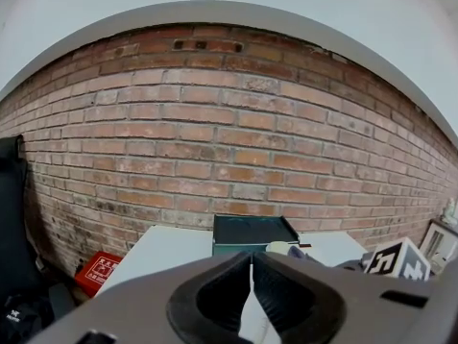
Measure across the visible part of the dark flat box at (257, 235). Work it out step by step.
True span: about 25.0 cm
Edges: (213, 234), (299, 236)
Span in pixels = sqrt((299 - 213)^2 + (236 - 234)^2) = 86 px
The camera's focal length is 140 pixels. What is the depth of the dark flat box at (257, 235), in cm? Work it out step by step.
Distance from the camera = focal length * true span / span in pixels = 140 * 25.0 / 86 = 40.7 cm
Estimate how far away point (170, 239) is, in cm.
42.2
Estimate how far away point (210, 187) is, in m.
0.47
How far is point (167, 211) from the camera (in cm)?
47.1
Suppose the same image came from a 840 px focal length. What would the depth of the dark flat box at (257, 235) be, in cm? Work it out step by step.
Distance from the camera = focal length * true span / span in pixels = 840 * 25.0 / 86 = 244.2 cm
